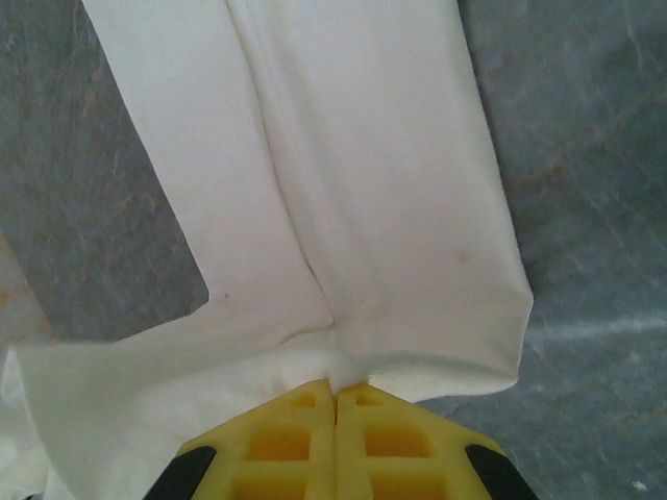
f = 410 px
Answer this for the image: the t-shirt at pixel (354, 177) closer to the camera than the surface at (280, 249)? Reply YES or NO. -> YES.
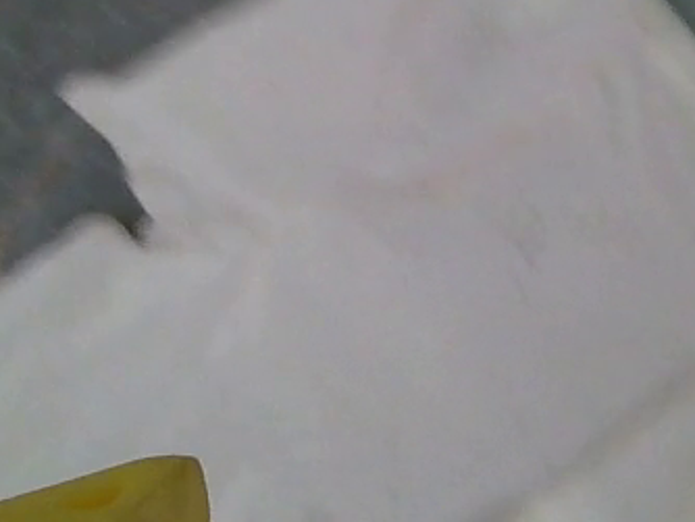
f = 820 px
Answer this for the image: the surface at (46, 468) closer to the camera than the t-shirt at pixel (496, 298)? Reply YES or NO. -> NO.
